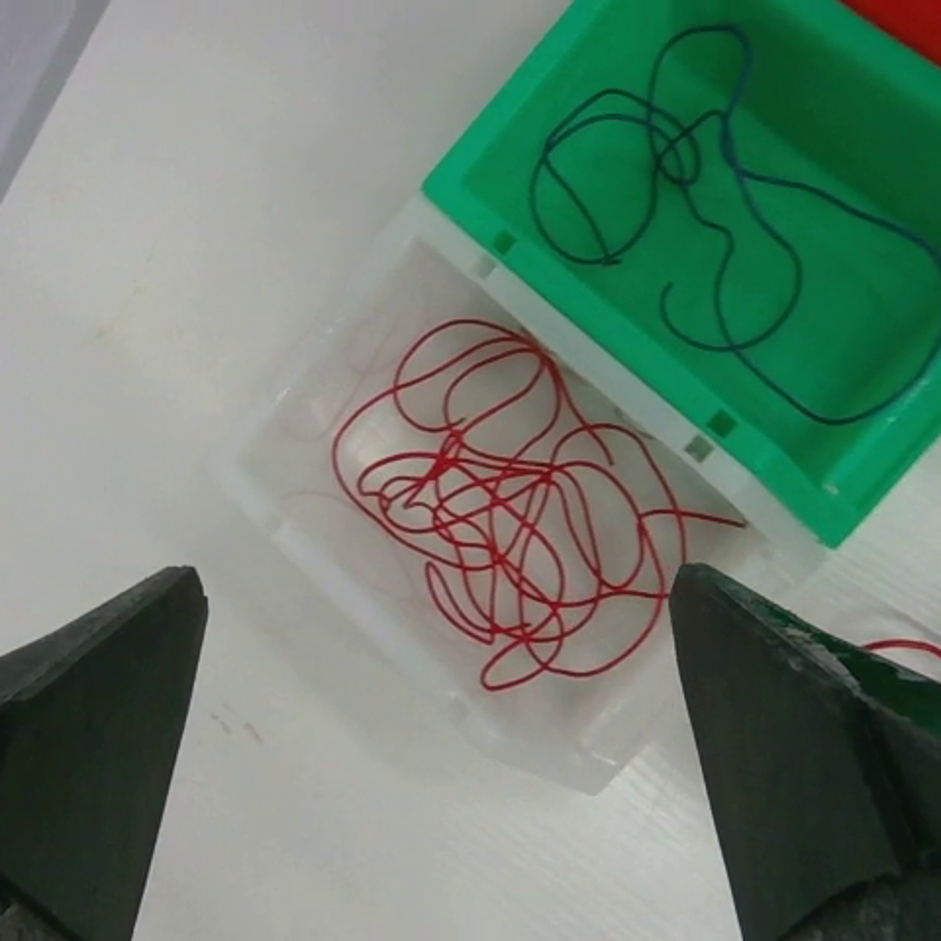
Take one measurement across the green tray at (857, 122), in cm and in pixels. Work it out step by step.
True size ≈ 12.1 cm
Edge pixels: (633, 371), (910, 51)
Apparent size = √((910 - 633)² + (371 - 51)²) = 423 px
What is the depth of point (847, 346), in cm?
31.3
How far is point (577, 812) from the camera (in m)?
0.34
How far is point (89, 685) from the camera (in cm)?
10.0
